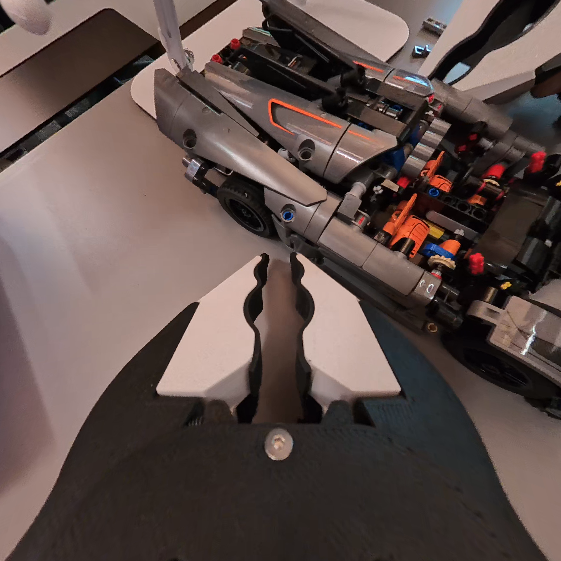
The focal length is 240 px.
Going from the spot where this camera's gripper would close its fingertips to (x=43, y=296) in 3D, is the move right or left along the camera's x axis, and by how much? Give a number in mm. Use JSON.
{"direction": "left", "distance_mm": 170}

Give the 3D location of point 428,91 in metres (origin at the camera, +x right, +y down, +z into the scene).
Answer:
(0.068, -0.087, 0.108)

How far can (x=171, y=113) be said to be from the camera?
0.389 feet

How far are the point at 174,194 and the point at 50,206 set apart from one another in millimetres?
103

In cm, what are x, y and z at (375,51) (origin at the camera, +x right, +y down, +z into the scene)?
(8.4, -20.3, 20.9)

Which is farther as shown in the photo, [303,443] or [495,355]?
[495,355]

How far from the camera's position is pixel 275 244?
16.8 centimetres

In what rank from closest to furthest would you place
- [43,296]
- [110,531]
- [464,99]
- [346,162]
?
[110,531]
[346,162]
[464,99]
[43,296]

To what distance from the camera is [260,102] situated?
0.11 meters

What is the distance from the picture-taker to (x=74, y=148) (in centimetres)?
20.6

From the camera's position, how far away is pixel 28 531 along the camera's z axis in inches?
1.63

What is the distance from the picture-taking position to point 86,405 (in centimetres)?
14.6

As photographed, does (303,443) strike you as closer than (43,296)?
Yes

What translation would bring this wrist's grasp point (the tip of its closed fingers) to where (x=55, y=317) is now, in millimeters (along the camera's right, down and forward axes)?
(-157, 41, 12)

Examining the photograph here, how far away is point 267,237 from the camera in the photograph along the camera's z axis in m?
0.16

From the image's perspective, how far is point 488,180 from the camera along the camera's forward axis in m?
0.12

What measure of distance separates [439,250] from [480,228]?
0.083 ft

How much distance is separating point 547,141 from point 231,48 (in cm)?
23.1

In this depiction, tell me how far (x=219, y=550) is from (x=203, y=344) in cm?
4.7

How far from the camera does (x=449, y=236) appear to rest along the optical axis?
0.12 m

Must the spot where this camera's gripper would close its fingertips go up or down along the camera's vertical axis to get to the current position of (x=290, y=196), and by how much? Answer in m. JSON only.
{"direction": "up", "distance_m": 0.025}

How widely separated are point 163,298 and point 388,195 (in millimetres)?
152

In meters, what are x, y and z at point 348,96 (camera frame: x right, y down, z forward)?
(0.032, -0.086, 0.109)

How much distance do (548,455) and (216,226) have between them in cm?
23.6

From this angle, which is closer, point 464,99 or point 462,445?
point 462,445

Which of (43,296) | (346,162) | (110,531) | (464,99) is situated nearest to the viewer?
(110,531)

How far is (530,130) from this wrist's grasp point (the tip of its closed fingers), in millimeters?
217
